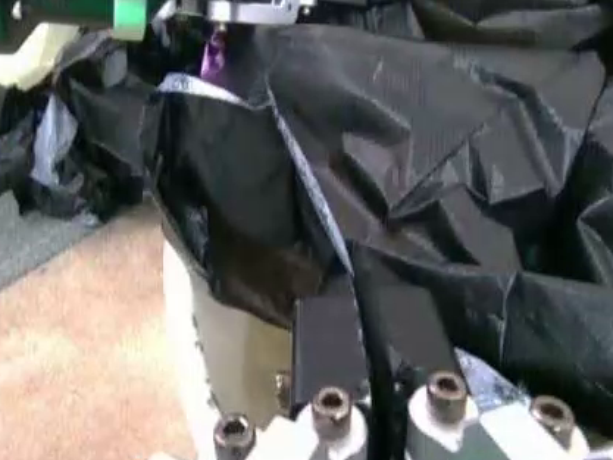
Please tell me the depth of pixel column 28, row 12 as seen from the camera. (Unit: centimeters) 17.8 centimeters.
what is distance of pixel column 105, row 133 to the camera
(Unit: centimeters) 70.4 centimeters.
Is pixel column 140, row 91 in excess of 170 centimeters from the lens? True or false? False.
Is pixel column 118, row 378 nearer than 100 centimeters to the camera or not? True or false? True.
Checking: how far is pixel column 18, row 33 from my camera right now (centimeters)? 17.9 centimeters.
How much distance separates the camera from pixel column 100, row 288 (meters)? 0.690 meters.
